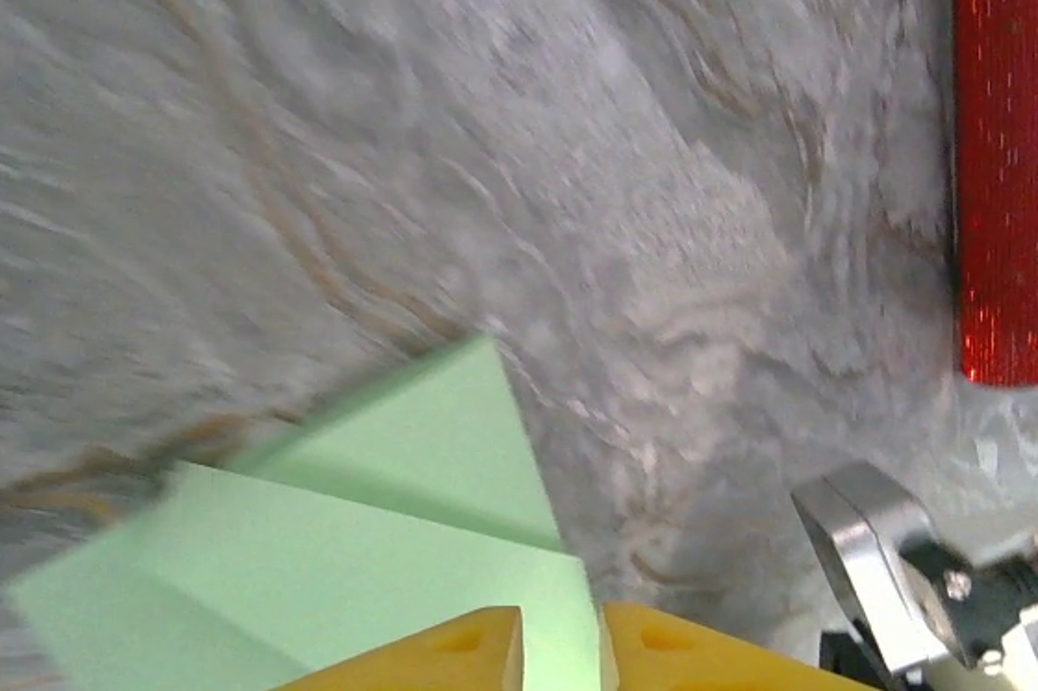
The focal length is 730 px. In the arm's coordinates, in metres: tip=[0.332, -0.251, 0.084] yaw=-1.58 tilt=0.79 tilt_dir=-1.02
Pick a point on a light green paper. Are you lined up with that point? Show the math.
Light green paper: at (325, 577)
Spot straight below the gripper: (343, 533)
Error right in the image ~ -0.004 m
Error up in the image ~ -0.009 m
Image right, in the arm's axes = (cos(yaw), sin(yaw)) = (cos(-1.58), sin(-1.58)) = (-0.009, -1.000)
Image up, in the arm's axes = (-sin(yaw), cos(yaw)) = (1.000, -0.009)
Move = error right * image right + error up * image up = -0.004 * (-0.009, -1.000) + (-0.009) * (1.000, -0.009) = (-0.009, 0.004) m
Goal = tip + move = (0.332, -0.251) + (-0.009, 0.004) = (0.323, -0.247) m
Length of the move = sqrt((-0.009)**2 + 0.004**2) = 0.010 m
Lined up (within 0.02 m)? 0.010 < 0.02, so yes
